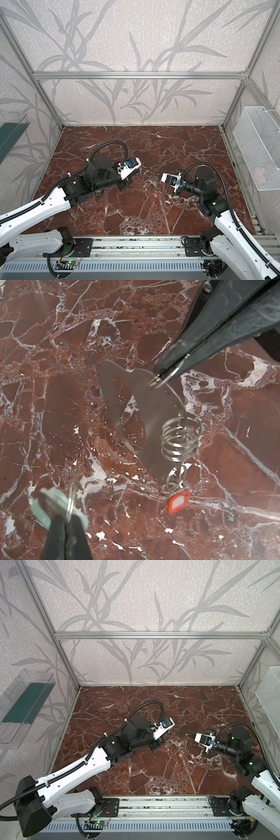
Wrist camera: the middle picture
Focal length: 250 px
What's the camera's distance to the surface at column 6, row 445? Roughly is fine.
about 38 cm
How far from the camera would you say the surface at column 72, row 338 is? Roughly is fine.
about 49 cm
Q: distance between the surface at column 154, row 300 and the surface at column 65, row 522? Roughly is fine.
about 53 cm
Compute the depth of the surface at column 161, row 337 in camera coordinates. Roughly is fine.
about 49 cm
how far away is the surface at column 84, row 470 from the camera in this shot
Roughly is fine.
about 37 cm
